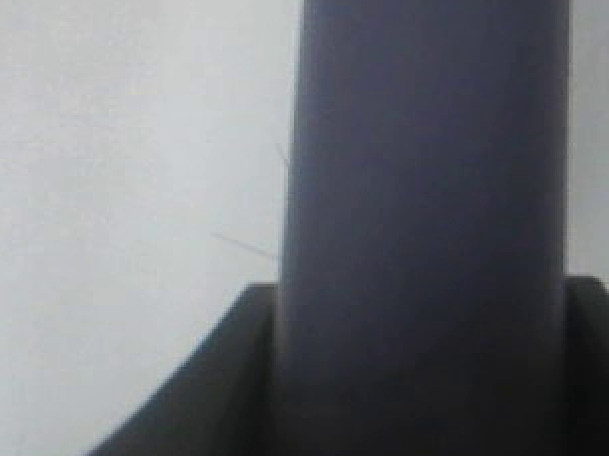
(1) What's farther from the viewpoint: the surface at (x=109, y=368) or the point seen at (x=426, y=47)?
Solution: the surface at (x=109, y=368)
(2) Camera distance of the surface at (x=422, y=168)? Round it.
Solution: around 0.09 m
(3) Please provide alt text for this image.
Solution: Blurred close-up of a dark, straight-sided shape in front of a pale background.
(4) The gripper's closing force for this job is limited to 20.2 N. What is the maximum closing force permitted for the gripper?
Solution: 20.2 N
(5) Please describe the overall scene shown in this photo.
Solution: A blurry, dark, straight-sided object fills much of the view, set against a pale, mostly plain surface. Black shapes, which may be parts of the gripper, appear near the bottom on both sides of it. A couple of thin, faint lines are visible on the pale surface.
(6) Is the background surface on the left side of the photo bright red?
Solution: No, the surface on the left side is a pale greyish white.
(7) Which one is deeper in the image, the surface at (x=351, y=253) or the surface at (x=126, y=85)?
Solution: the surface at (x=126, y=85)
